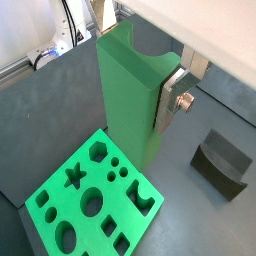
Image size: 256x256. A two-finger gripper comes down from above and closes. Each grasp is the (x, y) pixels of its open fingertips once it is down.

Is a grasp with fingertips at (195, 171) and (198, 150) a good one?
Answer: No

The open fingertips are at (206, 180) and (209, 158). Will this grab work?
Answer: Yes

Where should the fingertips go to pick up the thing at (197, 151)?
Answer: [[197, 173], [218, 165]]

